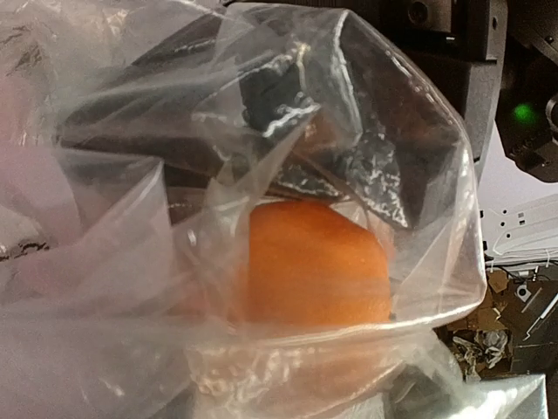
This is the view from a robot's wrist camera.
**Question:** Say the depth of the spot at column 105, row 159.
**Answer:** 0.065 metres or so.

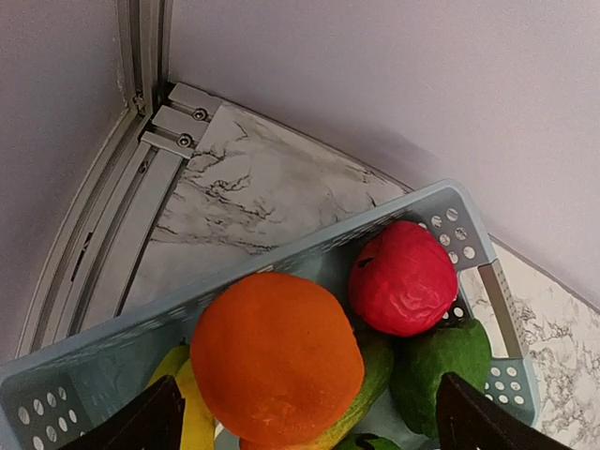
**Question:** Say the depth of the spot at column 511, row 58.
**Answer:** 0.148 metres or so.

